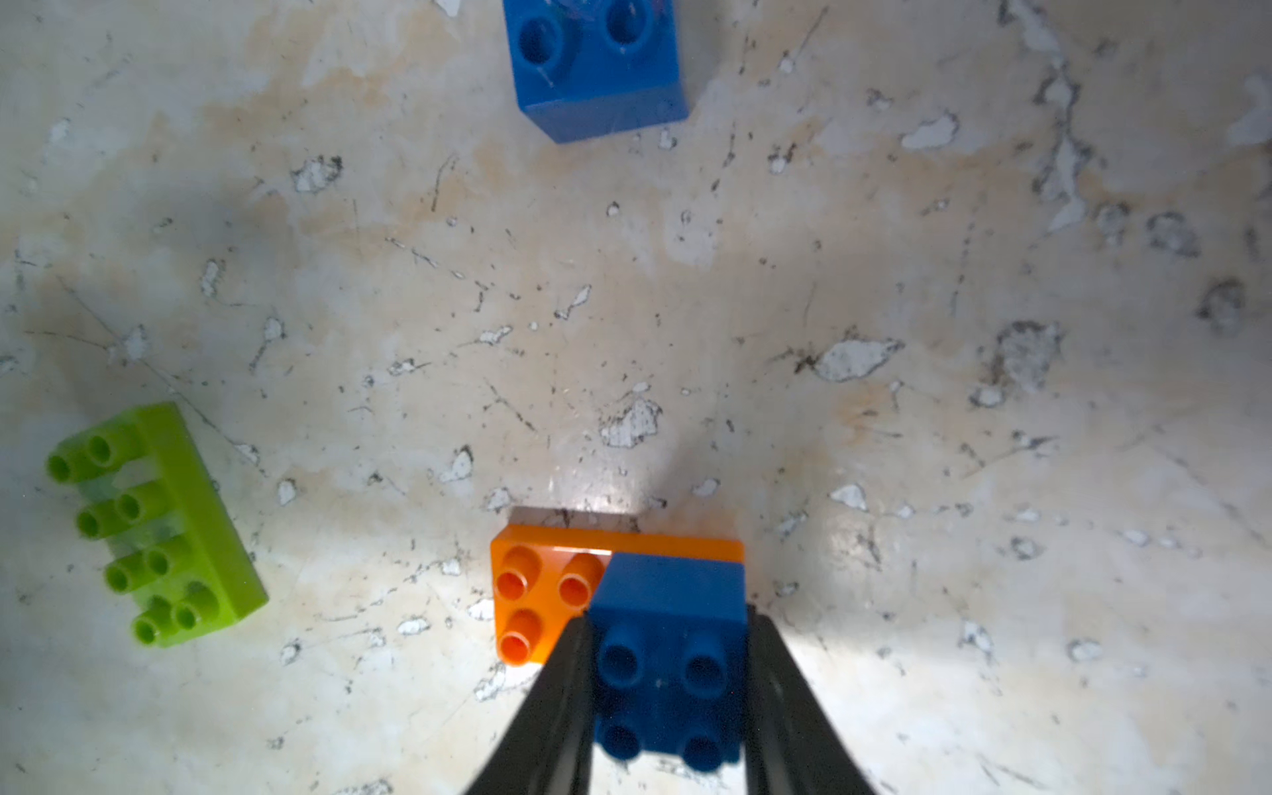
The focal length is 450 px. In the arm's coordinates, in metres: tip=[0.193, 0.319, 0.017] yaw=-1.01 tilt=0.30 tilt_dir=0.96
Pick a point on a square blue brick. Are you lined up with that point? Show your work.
Square blue brick: pixel (593, 51)
Where the gripper would land: (656, 642)
Gap right in the image ≈ -0.011 m
Gap up in the image ≈ 0.104 m
Image right, in the arm's axes = (cos(yaw), sin(yaw)) = (cos(-1.01), sin(-1.01)) = (0.532, -0.847)
Image up, in the arm's axes = (-sin(yaw), cos(yaw)) = (0.847, 0.532)
Move = gap right · image right + gap up · image up = -0.011 · (0.532, -0.847) + 0.104 · (0.847, 0.532) = (0.082, 0.065) m
New position = tip + move = (0.193, 0.319) + (0.082, 0.065) = (0.275, 0.384) m
Distance to move = √(0.082² + 0.065²) = 0.105 m
Lined up (within 0.02 m)? 0.105 ≥ 0.02, so no
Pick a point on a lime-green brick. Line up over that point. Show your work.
Lime-green brick: pixel (183, 564)
Where the gripper would land: (656, 642)
Gap right in the image ≈ -0.123 m
Gap up in the image ≈ 0.003 m
Image right, in the arm's axes = (cos(yaw), sin(yaw)) = (cos(-1.01), sin(-1.01)) = (0.532, -0.847)
Image up, in the arm's axes = (-sin(yaw), cos(yaw)) = (0.847, 0.532)
Move = gap right · image right + gap up · image up = -0.123 · (0.532, -0.847) + 0.003 · (0.847, 0.532) = (-0.063, 0.106) m
New position = tip + move = (0.193, 0.319) + (-0.063, 0.106) = (0.130, 0.425) m
Distance to move = √((-0.063)² + 0.106²) = 0.123 m
Lined up already (within 0.02 m)? 0.123 ≥ 0.02, so no
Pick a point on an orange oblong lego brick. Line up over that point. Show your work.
Orange oblong lego brick: pixel (550, 564)
Where the gripper would land: (656, 642)
Gap right in the image ≈ -0.025 m
Gap up in the image ≈ 0.011 m
Image right, in the arm's axes = (cos(yaw), sin(yaw)) = (cos(-1.01), sin(-1.01)) = (0.532, -0.847)
Image up, in the arm's axes = (-sin(yaw), cos(yaw)) = (0.847, 0.532)
Move = gap right · image right + gap up · image up = -0.025 · (0.532, -0.847) + 0.011 · (0.847, 0.532) = (-0.004, 0.027) m
New position = tip + move = (0.193, 0.319) + (-0.004, 0.027) = (0.189, 0.346) m
Distance to move = √((-0.004)² + 0.027²) = 0.027 m
Lined up already (within 0.02 m)? 0.027 ≥ 0.02, so no
